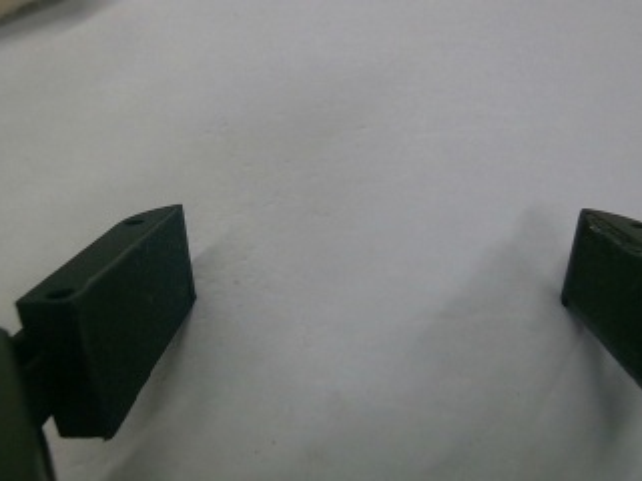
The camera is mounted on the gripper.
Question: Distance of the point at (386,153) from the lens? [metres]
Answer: 0.118

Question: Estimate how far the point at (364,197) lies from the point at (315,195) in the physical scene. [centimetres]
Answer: 1.2

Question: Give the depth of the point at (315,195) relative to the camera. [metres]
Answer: 0.112

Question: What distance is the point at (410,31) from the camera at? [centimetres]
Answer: 13.8

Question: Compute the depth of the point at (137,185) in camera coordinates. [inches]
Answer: 4.5

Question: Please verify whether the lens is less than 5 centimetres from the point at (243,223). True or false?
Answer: False

